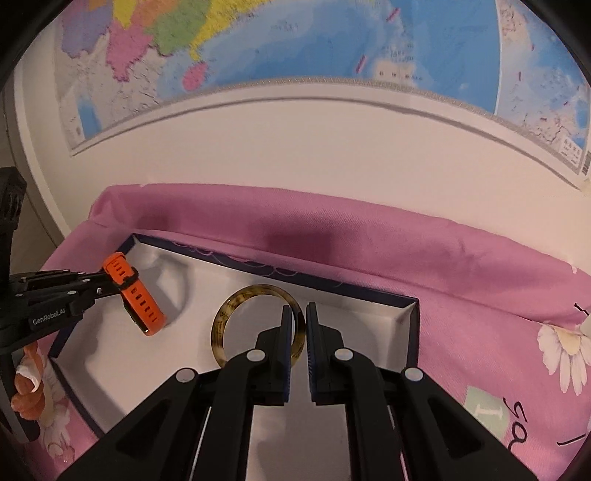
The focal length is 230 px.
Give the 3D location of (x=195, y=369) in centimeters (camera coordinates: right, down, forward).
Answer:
(-7.6, 8.5, 14.4)

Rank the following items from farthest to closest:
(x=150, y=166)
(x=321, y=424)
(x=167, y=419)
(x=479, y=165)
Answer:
(x=150, y=166), (x=479, y=165), (x=321, y=424), (x=167, y=419)

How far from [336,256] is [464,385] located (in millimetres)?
171

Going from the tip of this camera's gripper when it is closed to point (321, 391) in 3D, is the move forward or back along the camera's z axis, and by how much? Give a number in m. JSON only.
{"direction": "back", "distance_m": 0.062}

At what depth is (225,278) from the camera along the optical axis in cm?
19.7

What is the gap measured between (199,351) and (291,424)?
0.088m

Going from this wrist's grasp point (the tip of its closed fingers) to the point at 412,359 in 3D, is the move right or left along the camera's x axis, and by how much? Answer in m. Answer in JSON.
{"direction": "right", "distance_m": 0.071}

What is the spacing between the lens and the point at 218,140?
212 mm

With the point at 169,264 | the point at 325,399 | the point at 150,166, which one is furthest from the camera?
the point at 150,166

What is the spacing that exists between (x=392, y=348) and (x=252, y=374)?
117 millimetres

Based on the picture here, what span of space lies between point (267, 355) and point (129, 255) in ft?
0.770

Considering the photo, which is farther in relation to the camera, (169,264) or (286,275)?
(169,264)

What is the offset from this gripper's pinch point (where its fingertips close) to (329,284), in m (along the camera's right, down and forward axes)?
(0.023, -0.016, 0.031)

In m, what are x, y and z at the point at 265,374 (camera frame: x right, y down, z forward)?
(-0.011, 0.043, 0.074)

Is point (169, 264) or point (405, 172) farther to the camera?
point (169, 264)

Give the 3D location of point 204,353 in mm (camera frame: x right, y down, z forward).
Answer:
(-70, 74, 152)

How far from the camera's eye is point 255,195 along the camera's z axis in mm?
230

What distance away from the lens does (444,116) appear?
126 mm

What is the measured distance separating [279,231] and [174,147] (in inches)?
6.93

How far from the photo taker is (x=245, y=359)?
0.250 ft

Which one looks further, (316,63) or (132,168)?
(132,168)

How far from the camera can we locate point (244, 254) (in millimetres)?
185

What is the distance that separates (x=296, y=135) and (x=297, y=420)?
0.225m

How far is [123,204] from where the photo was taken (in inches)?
12.14

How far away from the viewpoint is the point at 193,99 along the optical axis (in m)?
0.180

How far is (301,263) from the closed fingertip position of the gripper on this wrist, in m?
0.055

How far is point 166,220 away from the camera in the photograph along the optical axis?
0.287 meters
